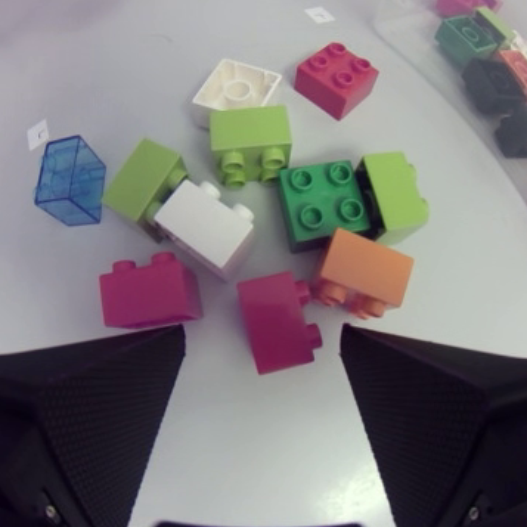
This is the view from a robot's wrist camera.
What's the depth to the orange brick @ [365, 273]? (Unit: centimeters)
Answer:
About 11.2 cm.
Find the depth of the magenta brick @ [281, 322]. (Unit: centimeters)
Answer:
Close to 10.8 cm.
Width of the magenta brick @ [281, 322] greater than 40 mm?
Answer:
no
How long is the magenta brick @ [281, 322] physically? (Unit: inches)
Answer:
Probably 1.2 in.
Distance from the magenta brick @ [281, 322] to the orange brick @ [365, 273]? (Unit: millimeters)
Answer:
Looks like 33 mm.
